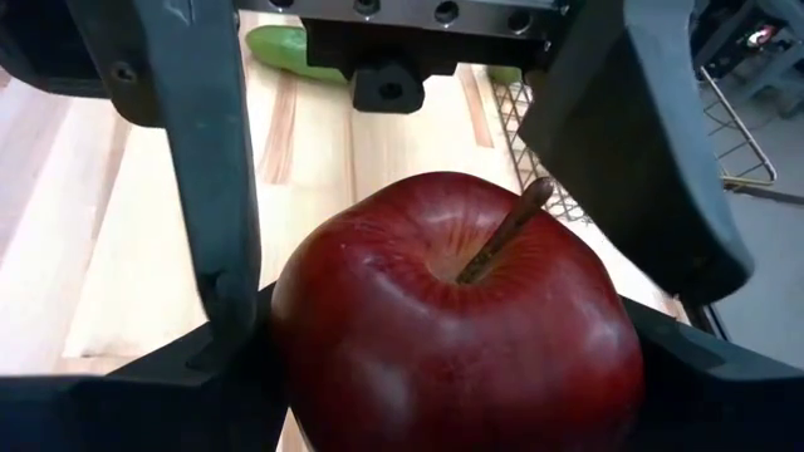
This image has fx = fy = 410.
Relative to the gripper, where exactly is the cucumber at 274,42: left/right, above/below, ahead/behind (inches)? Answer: left 5.2 / up 3.2 / forward 13.2
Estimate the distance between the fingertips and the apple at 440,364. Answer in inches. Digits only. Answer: 2.2
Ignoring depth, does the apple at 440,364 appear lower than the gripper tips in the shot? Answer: yes
